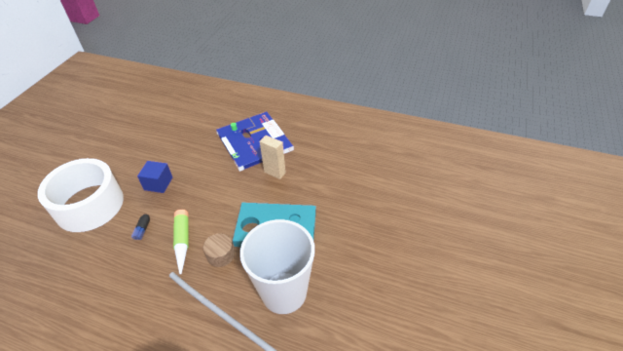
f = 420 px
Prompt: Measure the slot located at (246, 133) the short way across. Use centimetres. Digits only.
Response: 1.2

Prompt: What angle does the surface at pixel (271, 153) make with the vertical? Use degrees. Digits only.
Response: 0

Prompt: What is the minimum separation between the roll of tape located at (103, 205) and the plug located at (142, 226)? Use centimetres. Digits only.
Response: 4.2

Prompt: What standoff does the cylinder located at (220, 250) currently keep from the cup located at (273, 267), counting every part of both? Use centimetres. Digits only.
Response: 5.1

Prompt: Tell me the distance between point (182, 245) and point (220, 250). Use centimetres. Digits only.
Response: 5.4

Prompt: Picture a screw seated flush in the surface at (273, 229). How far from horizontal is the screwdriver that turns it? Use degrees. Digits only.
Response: 7

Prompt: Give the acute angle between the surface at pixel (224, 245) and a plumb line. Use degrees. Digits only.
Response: 89

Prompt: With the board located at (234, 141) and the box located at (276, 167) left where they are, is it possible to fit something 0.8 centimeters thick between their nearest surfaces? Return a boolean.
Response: True

